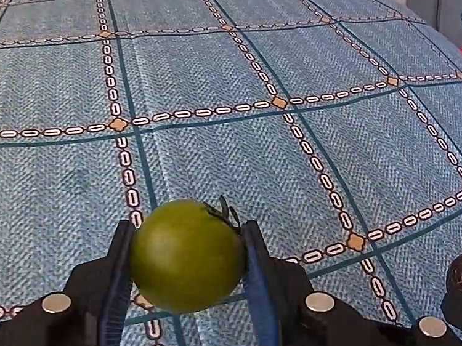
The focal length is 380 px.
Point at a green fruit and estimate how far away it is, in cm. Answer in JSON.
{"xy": [187, 255], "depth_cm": 10.0}
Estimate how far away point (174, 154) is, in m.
0.251
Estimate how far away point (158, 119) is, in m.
0.273
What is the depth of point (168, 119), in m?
0.272
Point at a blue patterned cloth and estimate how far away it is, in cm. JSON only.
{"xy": [36, 119], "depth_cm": 26.4}
